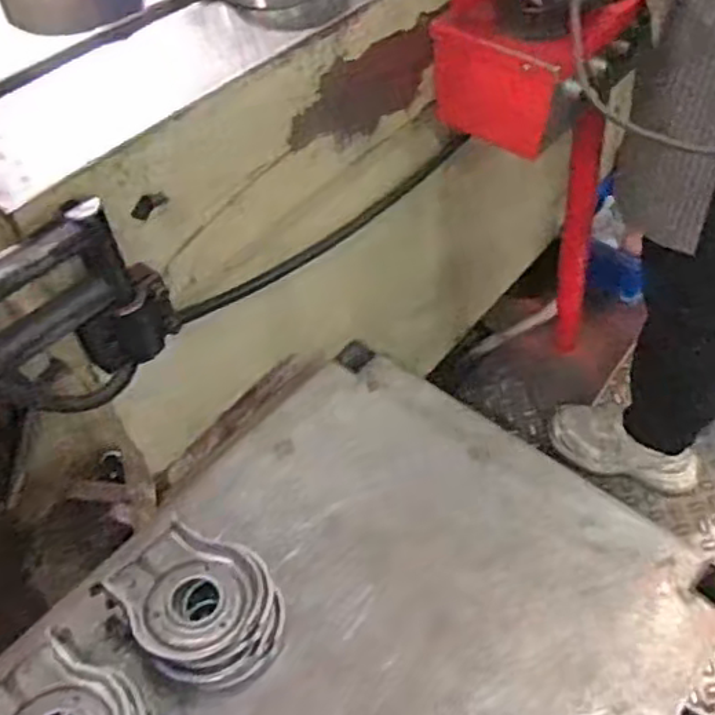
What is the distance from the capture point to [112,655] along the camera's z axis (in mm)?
747

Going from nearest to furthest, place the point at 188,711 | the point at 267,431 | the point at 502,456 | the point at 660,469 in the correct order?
the point at 188,711 → the point at 502,456 → the point at 267,431 → the point at 660,469

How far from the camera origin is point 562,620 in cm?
69.4

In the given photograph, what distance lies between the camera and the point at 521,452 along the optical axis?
2.608 ft

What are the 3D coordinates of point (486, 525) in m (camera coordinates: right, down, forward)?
(0.131, 0.166, 0.756)

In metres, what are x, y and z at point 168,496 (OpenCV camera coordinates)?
(-0.194, 0.147, 0.873)

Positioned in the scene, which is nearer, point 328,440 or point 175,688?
point 175,688

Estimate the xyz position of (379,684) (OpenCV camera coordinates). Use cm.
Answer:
(2.4, 28.6, 69.2)

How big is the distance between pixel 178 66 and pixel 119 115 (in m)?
0.070

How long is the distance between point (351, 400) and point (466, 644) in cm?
29.2

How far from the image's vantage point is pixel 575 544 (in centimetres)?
73.2

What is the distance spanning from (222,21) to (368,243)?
43.0 cm

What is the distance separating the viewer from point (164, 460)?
0.887m

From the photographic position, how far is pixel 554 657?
2.228 ft

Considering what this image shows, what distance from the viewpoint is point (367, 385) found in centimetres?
88.0

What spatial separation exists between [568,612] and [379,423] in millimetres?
276

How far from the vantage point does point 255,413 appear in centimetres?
90.9

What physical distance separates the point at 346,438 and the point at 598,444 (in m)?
0.573

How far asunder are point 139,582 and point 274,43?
0.478 meters

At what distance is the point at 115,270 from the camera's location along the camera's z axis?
1.961ft

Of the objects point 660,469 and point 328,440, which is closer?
point 328,440

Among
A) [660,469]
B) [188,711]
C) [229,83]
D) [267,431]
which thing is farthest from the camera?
[660,469]

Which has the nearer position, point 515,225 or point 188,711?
point 188,711
